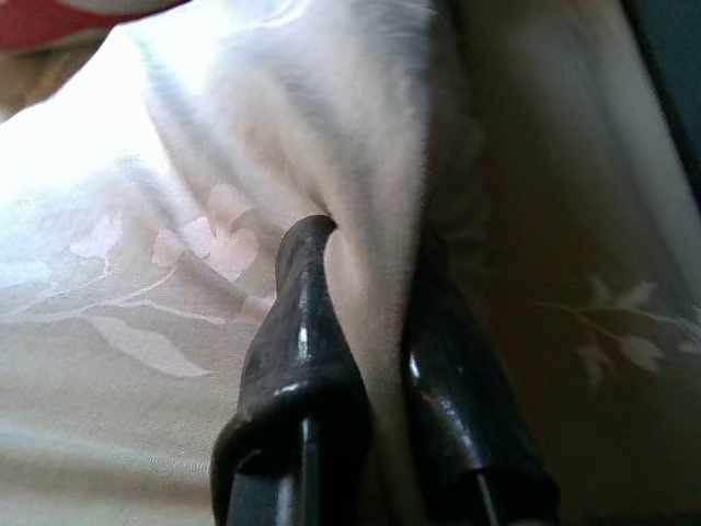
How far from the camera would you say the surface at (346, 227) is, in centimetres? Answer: 6.7 centimetres from the camera.
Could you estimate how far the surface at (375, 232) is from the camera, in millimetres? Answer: Estimated at 66 millimetres.
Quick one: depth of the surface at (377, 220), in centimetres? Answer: Estimated at 6.7 centimetres.
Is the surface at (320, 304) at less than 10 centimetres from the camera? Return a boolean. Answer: True
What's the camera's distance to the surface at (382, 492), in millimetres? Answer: Estimated at 56 millimetres.
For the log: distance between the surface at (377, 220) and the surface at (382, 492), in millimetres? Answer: ~37 millimetres
